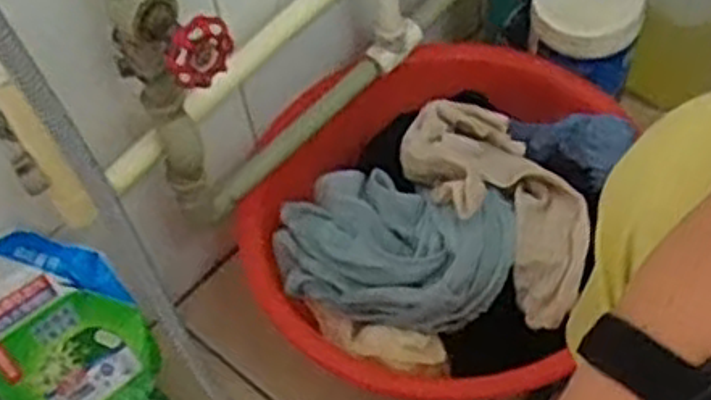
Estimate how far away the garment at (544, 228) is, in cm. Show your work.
Edges: (420, 107), (577, 296)
True size ≈ 20.7 cm
Size in pixels = √((577 − 420)² + (296 − 107)²) = 246 px
Focal length ≈ 950 px
Depth = focal length × true size ÷ size in pixels = 950 × 20.7 ÷ 246 = 79.9 cm
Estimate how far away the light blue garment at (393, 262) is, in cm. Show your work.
Edges: (275, 230), (511, 271)
True size ≈ 20.1 cm
Size in pixels = √((511 − 275)² + (271 − 230)²) = 240 px
Depth = focal length × true size ÷ size in pixels = 950 × 20.1 ÷ 240 = 79.6 cm
